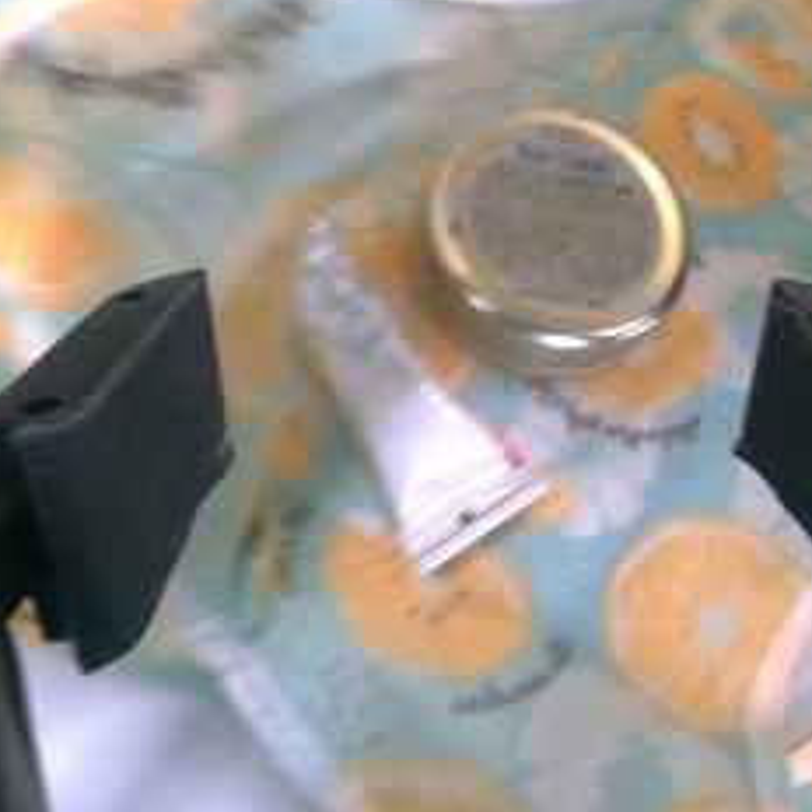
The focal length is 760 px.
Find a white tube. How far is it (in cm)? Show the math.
Pixel: (418, 421)
Opposite edges: (298, 270), (488, 535)
Span in pixels = √((488 − 298)² + (535 − 270)²) = 326 px
True span ≈ 7.7 cm
Depth = focal length × true span / span in pixels = 760 × 7.7 / 326 = 18.0 cm
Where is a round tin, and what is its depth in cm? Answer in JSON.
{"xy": [554, 236], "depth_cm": 18.5}
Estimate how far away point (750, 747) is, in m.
0.18
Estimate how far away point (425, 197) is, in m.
0.19
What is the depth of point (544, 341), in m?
0.18
